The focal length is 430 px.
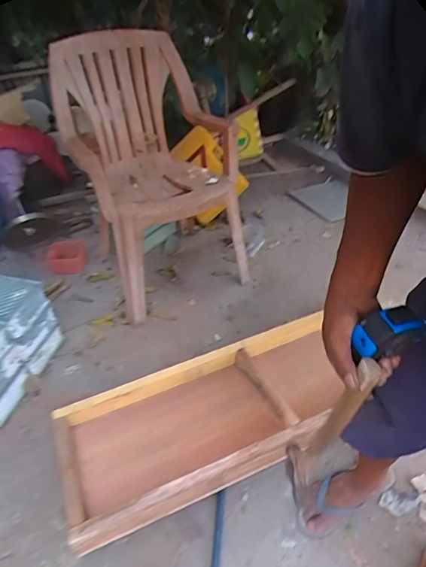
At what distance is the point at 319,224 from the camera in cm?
200.3

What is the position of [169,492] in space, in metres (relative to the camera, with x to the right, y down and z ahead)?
(-0.102, 0.494, 1.006)

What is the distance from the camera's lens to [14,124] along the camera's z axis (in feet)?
6.286

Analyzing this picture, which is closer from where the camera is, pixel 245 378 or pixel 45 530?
pixel 45 530

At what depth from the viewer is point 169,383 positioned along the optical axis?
1318 mm

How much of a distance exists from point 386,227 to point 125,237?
3.051ft

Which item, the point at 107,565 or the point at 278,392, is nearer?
the point at 107,565

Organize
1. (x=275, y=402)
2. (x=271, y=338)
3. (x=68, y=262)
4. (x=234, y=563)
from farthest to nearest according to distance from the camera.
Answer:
(x=68, y=262) → (x=271, y=338) → (x=275, y=402) → (x=234, y=563)

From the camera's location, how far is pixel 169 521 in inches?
40.81

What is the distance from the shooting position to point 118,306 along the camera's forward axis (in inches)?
63.76

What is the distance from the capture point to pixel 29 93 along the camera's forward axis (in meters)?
1.978

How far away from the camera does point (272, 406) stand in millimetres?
1234

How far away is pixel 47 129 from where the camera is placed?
84.25 inches

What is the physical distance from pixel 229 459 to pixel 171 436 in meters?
0.200

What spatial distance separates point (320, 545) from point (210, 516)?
0.267 m

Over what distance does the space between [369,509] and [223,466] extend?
38.0 cm

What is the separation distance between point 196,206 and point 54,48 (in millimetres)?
609

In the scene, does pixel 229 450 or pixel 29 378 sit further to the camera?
pixel 29 378

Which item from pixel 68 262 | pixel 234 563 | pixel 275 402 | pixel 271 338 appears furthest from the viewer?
pixel 68 262

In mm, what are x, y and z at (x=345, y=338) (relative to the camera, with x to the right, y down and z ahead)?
(170, 70, 544)

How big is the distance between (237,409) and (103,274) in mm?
850

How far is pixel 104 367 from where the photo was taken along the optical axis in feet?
4.675

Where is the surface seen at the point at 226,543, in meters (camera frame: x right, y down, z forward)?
(0.033, 0.613, 1.002)
